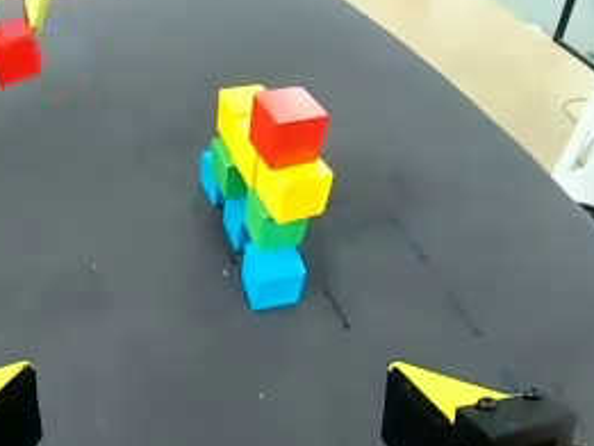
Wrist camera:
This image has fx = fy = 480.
i need the depth for the yellow cube at [292, 194]
Give it in millimetres. Use a full sentence. -> Along the camera's viewing axis, the yellow cube at [292, 194] is 250 mm out.
Which one is closer up, the red cube at [287, 126] or the green cube at [267, 235]? Use a full sentence. -> In the comparison between the red cube at [287, 126] and the green cube at [267, 235], the closer to the camera is the red cube.
Tell me how wide the red cube at [287, 126] is. Give it in millimetres. Use a full sentence. -> A gripper closing on the red cube at [287, 126] needs an opening of about 39 mm.
